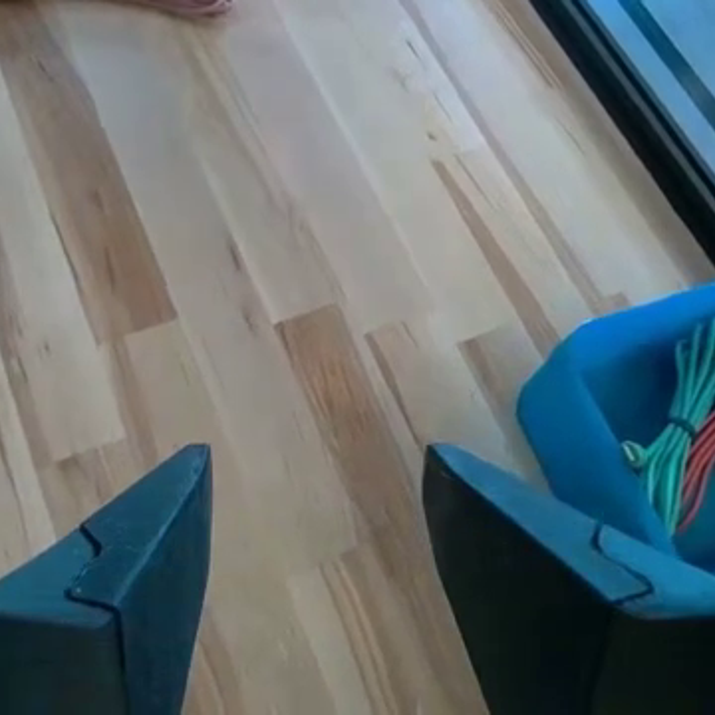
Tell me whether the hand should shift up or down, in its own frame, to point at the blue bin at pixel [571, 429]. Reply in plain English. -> In the gripper's frame, the vertical direction toward the blue bin at pixel [571, 429] is down.
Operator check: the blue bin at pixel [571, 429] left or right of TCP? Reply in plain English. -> For alignment with the blue bin at pixel [571, 429], the direction of travel is right.
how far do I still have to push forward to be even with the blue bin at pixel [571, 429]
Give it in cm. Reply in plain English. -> The blue bin at pixel [571, 429] lies ahead of the gripper tips, along the gripper axis, by 16.5 cm.
